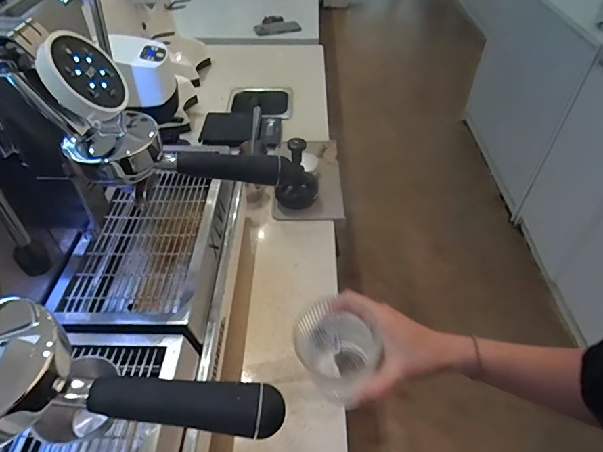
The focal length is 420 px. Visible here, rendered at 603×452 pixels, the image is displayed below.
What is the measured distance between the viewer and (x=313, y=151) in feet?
3.153

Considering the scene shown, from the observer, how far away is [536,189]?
58.96 inches

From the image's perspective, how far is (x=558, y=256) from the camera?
152.0 cm

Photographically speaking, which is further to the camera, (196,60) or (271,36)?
(271,36)

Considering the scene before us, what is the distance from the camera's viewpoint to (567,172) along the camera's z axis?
1.358m

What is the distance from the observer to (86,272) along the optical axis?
20.35 inches

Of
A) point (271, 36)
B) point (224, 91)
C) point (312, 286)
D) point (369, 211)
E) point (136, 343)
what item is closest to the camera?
point (136, 343)

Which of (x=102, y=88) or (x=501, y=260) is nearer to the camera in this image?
(x=102, y=88)

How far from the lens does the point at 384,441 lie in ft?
4.001

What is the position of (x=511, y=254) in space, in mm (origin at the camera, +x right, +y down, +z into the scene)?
(806, 108, 1600)

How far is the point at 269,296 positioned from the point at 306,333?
310 mm

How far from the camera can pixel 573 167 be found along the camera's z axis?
1331 mm

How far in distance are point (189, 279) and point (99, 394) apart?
239 mm

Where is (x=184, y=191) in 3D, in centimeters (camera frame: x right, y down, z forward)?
(-17.4, -5.1, 62.1)

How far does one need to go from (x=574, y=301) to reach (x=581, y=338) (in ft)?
0.443

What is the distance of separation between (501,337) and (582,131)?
2.581 feet

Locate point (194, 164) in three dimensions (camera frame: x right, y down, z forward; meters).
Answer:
(-0.116, -0.067, 0.453)

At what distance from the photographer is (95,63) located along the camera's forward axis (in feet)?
1.261

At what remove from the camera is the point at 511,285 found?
5.169 feet

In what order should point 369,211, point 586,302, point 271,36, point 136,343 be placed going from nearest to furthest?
point 136,343 < point 271,36 < point 586,302 < point 369,211

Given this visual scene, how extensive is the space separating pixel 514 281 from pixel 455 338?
1.356m

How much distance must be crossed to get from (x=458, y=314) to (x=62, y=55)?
1559mm

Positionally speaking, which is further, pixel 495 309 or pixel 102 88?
pixel 495 309
